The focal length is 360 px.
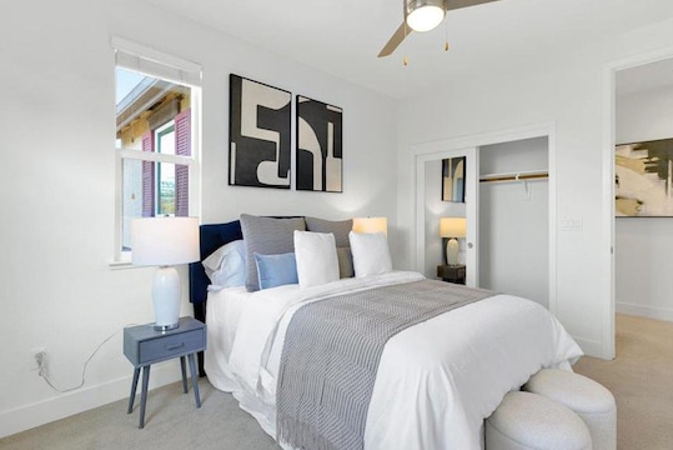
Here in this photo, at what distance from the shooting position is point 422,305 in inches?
81.3

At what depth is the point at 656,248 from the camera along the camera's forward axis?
4239 mm

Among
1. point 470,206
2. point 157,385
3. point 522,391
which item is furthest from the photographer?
point 470,206

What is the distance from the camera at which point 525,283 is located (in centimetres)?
439

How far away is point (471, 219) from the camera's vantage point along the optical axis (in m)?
4.15

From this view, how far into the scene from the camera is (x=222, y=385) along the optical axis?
2582 millimetres

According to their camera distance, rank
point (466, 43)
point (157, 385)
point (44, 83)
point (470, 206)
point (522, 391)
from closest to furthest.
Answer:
point (522, 391) < point (44, 83) < point (157, 385) < point (466, 43) < point (470, 206)

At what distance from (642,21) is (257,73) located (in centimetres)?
326

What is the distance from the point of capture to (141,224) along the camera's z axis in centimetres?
215

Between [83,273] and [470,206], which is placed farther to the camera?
[470,206]

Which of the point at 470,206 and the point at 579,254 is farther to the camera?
the point at 470,206

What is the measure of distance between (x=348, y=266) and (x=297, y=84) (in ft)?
6.42

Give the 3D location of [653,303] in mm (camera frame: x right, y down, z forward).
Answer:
(3777, 925, 4262)

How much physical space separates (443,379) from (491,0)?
6.46ft

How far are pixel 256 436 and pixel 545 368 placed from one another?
5.59ft

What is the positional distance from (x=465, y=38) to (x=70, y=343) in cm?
381

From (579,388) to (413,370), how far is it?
0.96 meters

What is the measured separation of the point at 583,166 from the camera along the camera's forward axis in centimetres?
328

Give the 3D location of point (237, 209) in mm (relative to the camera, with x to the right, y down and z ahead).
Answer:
(-879, -142, 3189)

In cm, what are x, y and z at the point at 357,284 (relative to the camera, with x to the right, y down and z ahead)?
(15, 42, 257)

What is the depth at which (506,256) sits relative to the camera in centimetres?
454

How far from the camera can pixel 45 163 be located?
2215 mm
